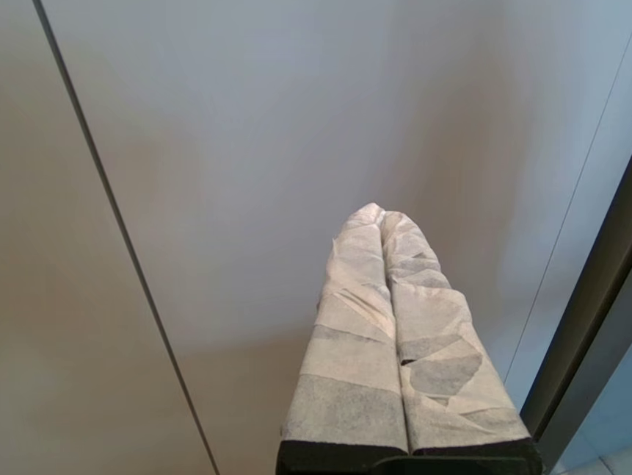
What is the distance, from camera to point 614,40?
1.335 ft

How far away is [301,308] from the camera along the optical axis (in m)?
0.472

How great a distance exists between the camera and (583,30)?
1.278ft

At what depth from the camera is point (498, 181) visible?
1.515 feet

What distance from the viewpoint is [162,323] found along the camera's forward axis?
425 mm

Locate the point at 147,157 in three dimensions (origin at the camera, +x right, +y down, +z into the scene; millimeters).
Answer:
(-115, -54, 332)

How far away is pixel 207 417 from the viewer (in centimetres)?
52.4

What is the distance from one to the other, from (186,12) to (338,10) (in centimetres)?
9.6

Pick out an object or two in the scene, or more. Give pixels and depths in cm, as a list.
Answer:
- cabinet door [279, 113]: 34.5 cm

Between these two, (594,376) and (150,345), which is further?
(594,376)

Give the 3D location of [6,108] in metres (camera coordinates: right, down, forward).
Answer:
(-0.179, -0.075, 0.287)

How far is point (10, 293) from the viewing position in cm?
35.7

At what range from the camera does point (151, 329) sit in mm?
422

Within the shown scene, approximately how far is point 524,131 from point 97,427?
49.5 cm

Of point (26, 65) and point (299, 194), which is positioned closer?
point (26, 65)

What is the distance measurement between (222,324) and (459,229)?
25.1cm

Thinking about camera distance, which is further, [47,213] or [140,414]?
[140,414]

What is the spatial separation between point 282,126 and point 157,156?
0.090 m
